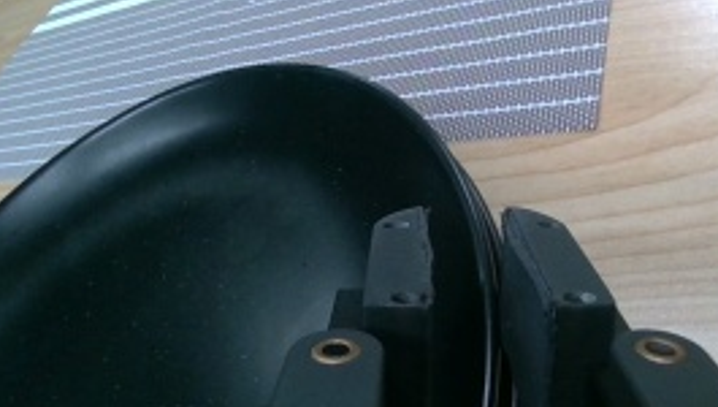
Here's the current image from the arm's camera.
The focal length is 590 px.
The estimated depth of the point at (x=93, y=310) from the camera is 209 mm.
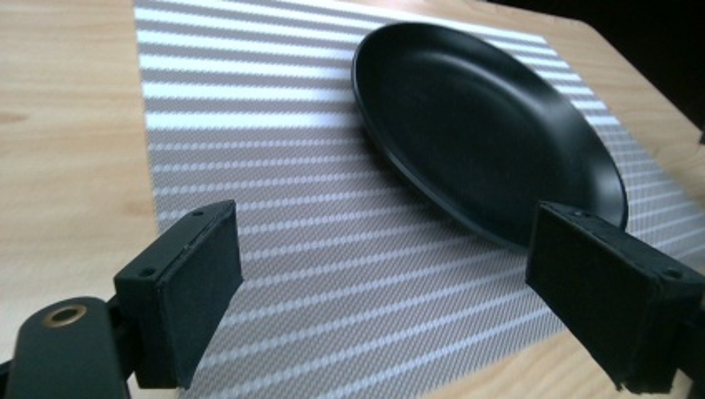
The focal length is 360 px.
The estimated depth of the plate near (x=489, y=125) from the camera is 279 mm.
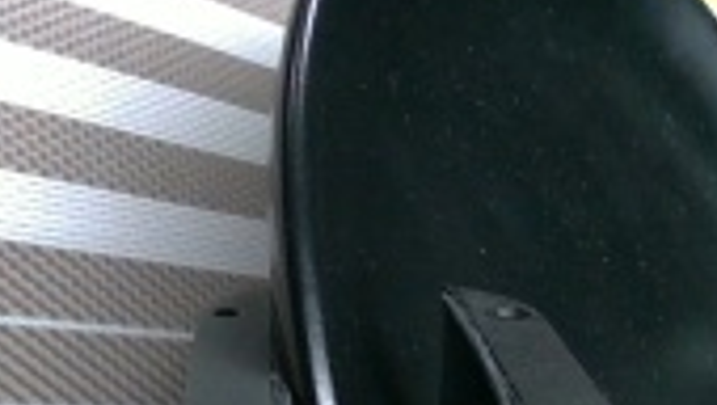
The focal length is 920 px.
The estimated depth of the point at (x=541, y=276) from the camera is 182 mm.
